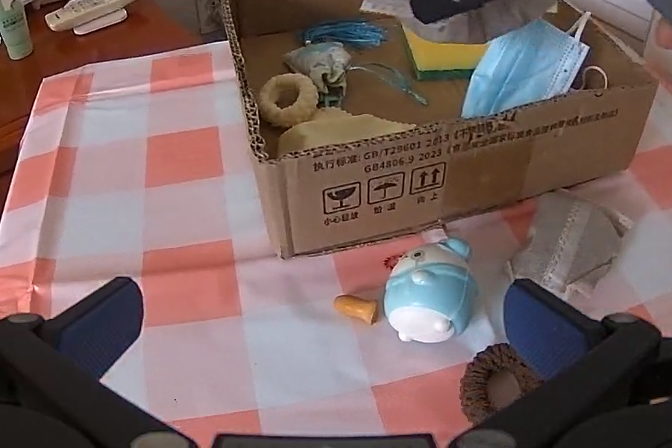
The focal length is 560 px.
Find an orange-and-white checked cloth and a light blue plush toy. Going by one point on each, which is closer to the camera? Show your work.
Orange-and-white checked cloth: at (195, 187), depth: about 35.6 cm
Light blue plush toy: at (431, 284), depth: about 24.3 cm
Compare the depths: 24.3 < 35.6
Closer: light blue plush toy
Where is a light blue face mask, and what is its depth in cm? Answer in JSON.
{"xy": [523, 67], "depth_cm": 33.5}
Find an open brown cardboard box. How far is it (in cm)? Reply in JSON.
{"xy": [449, 166], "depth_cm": 28.9}
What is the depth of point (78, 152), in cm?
38.3
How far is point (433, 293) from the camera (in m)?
0.241
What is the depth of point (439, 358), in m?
0.257
